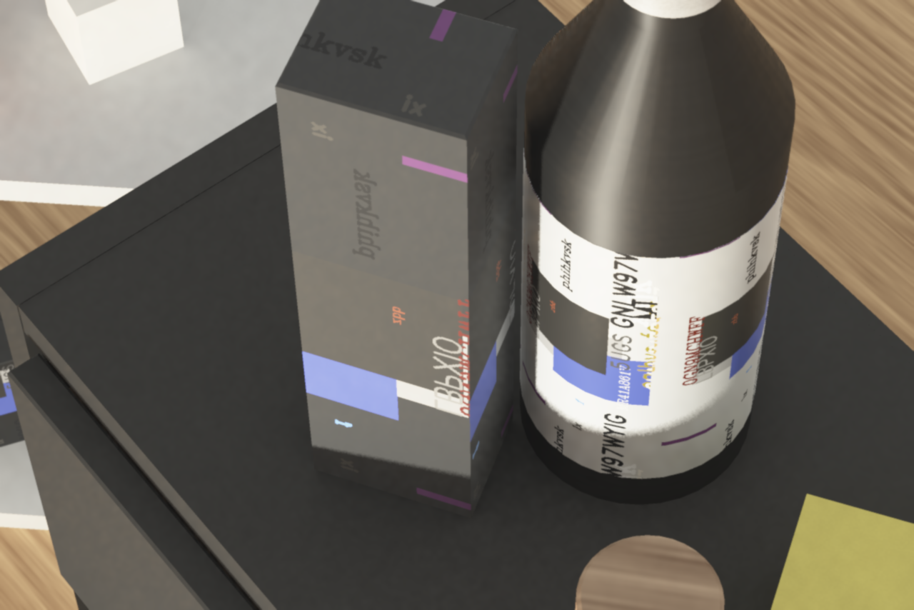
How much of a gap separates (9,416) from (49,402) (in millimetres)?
659

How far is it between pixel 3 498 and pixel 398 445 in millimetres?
754

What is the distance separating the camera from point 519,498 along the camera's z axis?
0.799m

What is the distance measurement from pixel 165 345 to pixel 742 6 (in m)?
0.936

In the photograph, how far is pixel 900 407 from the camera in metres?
0.816

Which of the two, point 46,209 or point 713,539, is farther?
point 46,209

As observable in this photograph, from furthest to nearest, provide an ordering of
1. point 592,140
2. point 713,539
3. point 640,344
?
point 713,539 > point 640,344 > point 592,140

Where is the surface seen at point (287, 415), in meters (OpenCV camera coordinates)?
(-0.051, 0.033, 0.817)

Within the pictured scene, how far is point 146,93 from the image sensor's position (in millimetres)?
1259

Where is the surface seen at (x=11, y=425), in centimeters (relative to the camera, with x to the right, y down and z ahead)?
(-24.5, 6.6, 149.4)

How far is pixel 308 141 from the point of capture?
2.201ft

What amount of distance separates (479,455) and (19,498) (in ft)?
2.477

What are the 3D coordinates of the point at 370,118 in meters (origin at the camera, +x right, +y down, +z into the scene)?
(-0.021, -0.045, 0.654)

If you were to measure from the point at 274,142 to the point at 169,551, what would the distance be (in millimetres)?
144

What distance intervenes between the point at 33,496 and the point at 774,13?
559mm

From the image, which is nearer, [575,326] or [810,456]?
[575,326]

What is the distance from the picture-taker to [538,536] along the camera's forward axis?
792 millimetres

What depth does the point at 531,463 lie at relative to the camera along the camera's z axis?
2.644ft

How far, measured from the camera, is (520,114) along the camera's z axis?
88.1 cm

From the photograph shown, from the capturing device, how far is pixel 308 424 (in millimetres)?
815

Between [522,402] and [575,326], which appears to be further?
[522,402]

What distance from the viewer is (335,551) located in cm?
79.0

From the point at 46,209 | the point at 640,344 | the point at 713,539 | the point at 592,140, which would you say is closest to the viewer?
the point at 592,140
